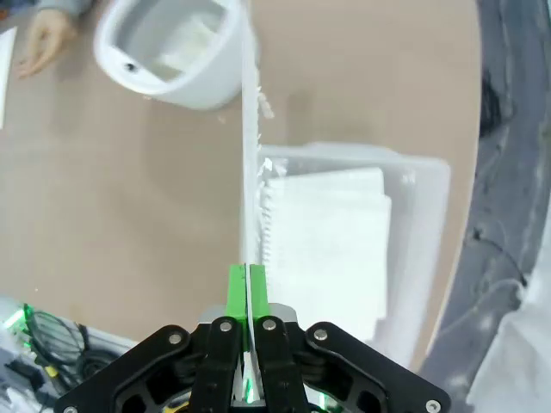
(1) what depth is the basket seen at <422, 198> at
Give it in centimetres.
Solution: Approximately 36.7 cm.
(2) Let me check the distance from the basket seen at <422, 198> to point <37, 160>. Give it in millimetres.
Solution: Approximately 593 mm.
